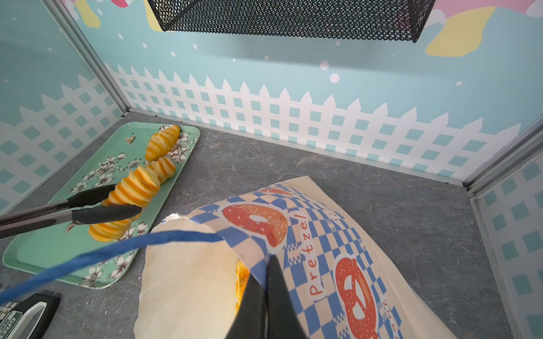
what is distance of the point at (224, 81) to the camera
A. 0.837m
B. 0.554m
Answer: B
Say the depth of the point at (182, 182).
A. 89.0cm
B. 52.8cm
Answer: B
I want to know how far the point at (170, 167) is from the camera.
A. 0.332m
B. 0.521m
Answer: B
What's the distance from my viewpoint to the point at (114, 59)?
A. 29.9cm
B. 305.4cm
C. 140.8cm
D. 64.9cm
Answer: D
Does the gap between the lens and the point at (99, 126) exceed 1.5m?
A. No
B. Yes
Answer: A
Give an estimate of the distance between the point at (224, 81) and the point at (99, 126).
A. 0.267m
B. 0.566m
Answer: B
